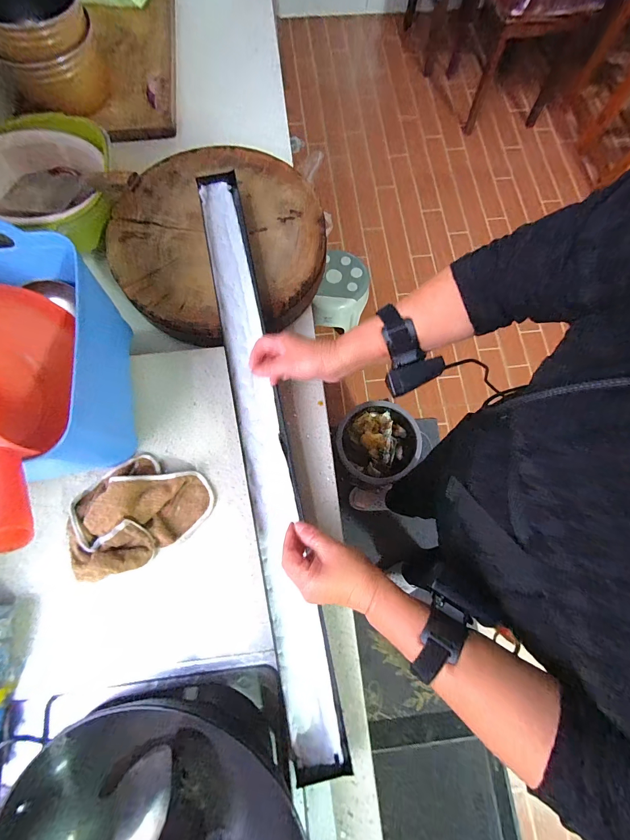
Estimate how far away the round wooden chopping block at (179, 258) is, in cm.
63.6
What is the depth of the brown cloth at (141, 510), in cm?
49.0
